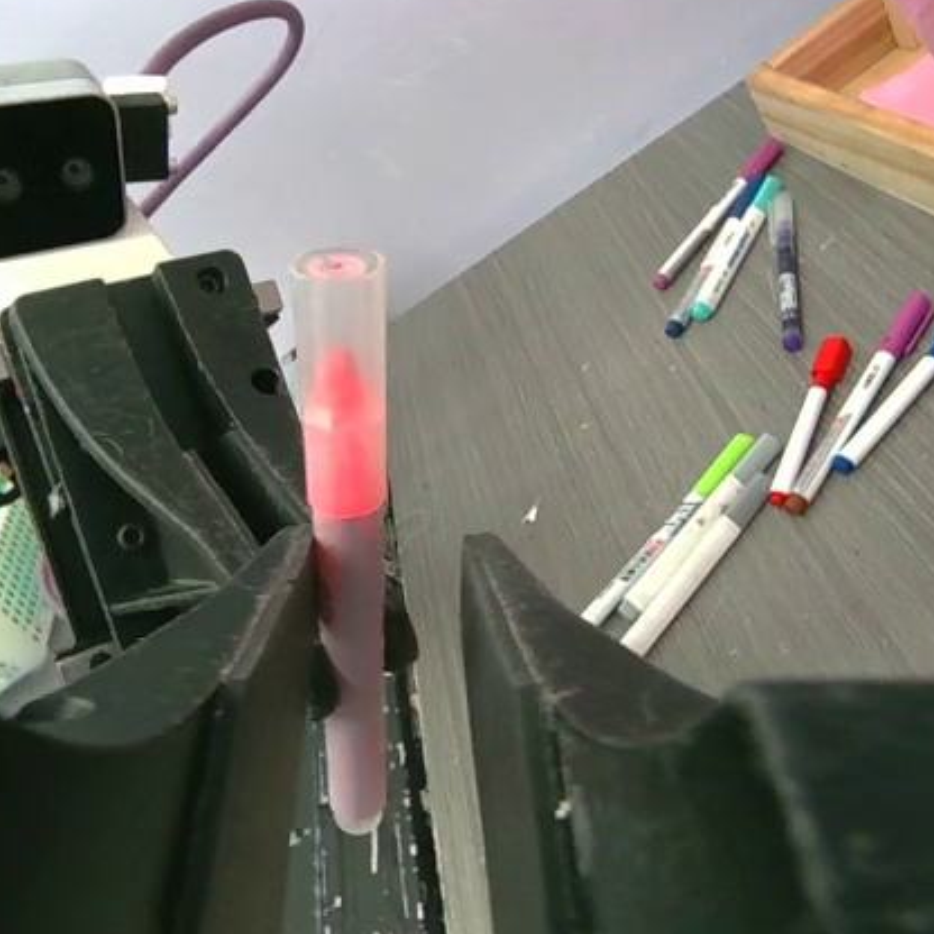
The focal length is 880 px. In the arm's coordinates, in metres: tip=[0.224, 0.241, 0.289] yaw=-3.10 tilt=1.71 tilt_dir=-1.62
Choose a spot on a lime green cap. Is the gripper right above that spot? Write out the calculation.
Lime green cap: pixel (730, 456)
Where the gripper would land: (388, 549)
Offset right in the picture ≈ 0.038 m
Offset up in the picture ≈ 0.250 m
Picture right, in the arm's axes = (cos(yaw), sin(yaw)) = (cos(-3.10), sin(-3.10)) = (-0.999, -0.042)
Picture up, in the arm's axes = (-sin(yaw), cos(yaw)) = (0.042, -0.999)
Move = offset right × picture right + offset up × picture up = 0.038 × (-0.999, -0.042) + 0.250 × (0.042, -0.999) = (-0.027, -0.251) m
New position = tip + move = (0.224, 0.241) + (-0.027, -0.251) = (0.197, -0.010) m
Length of the move = √((-0.027)² + (-0.251)²) = 0.252 m
Lined up (within 0.02 m)? 0.252 ≥ 0.02, so no
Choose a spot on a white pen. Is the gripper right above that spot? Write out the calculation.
White pen: pixel (914, 315)
Where the gripper would land: (388, 549)
Offset right in the picture ≈ 0.149 m
Offset up in the picture ≈ 0.285 m
Picture right, in the arm's axes = (cos(yaw), sin(yaw)) = (cos(-3.10), sin(-3.10)) = (-0.999, -0.042)
Picture up, in the arm's axes = (-sin(yaw), cos(yaw)) = (0.042, -0.999)
Move = offset right × picture right + offset up × picture up = 0.149 × (-0.999, -0.042) + 0.285 × (0.042, -0.999) = (-0.137, -0.291) m
New position = tip + move = (0.224, 0.241) + (-0.137, -0.291) = (0.087, -0.050) m
Length of the move = √((-0.137)² + (-0.291)²) = 0.322 m
Lined up (within 0.02 m)? 0.322 ≥ 0.02, so no
